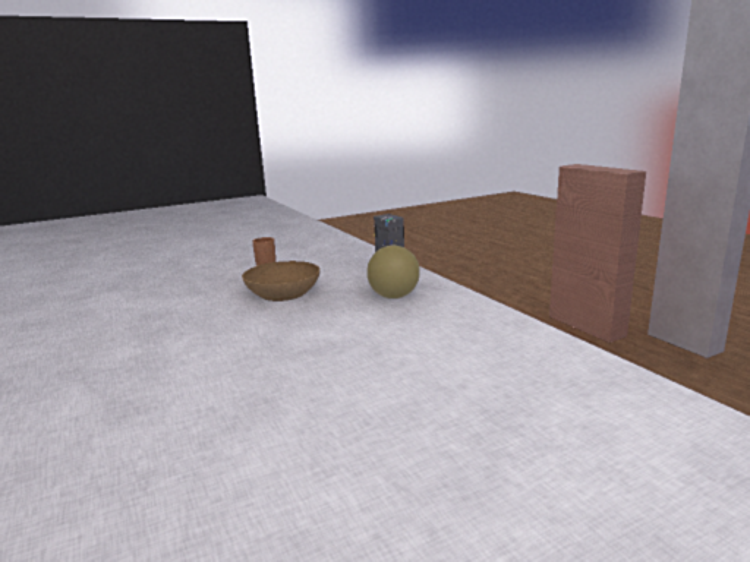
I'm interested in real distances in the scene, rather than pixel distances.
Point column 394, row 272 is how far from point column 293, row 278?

18 cm

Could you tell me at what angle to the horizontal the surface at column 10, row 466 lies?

0 deg

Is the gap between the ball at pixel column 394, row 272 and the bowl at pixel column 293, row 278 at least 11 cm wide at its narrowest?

no

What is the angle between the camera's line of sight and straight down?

71 deg

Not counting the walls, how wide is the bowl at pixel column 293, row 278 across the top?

10 cm

